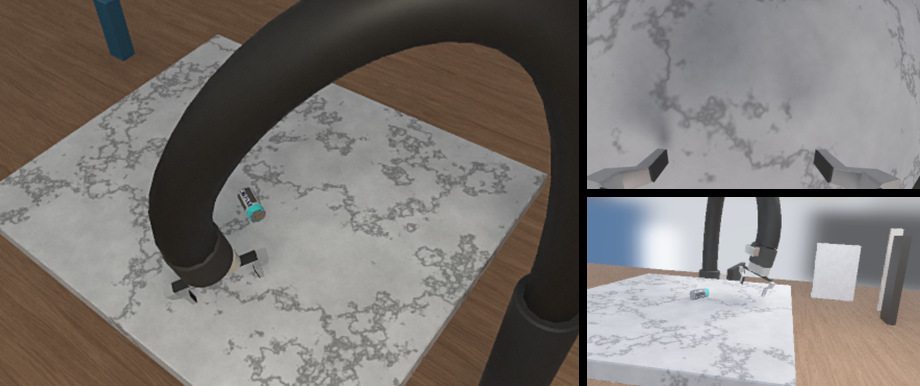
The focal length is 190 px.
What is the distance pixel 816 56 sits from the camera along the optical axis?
0.475 feet

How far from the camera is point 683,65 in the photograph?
117 mm

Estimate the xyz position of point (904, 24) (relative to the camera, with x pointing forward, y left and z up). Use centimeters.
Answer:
(18.9, -19.9, 9.2)

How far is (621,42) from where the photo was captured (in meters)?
0.104

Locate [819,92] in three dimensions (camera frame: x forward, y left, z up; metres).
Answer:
(0.146, -0.052, 0.002)

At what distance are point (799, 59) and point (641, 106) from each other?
0.115 meters

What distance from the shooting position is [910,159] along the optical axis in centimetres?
19.4

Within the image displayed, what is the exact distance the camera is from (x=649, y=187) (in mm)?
109

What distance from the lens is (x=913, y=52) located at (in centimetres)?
19.4

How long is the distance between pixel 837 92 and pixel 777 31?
0.070 m

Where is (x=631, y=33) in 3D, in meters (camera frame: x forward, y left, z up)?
(0.106, 0.080, 0.041)

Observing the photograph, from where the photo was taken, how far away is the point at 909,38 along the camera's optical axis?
192 mm

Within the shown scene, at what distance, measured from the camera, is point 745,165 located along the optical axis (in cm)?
12.9

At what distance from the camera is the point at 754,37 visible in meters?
0.130
